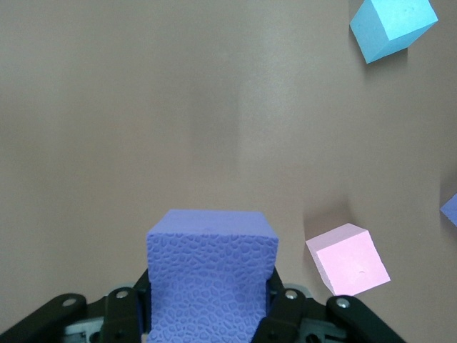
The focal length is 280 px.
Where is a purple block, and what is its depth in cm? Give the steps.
Pixel: (211, 259)
Edges: (148, 276), (270, 276)
Apparent span = 270 - 148 = 122 px
Real span: about 5.7 cm
Distance from the camera = focal length * real span / apparent span = 280 * 5.7 / 122 = 13.1 cm
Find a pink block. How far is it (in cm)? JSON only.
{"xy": [350, 264], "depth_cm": 30.4}
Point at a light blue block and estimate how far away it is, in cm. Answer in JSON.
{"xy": [386, 26], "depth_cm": 31.4}
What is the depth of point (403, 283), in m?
0.358
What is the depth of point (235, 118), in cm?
37.8
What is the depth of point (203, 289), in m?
0.129
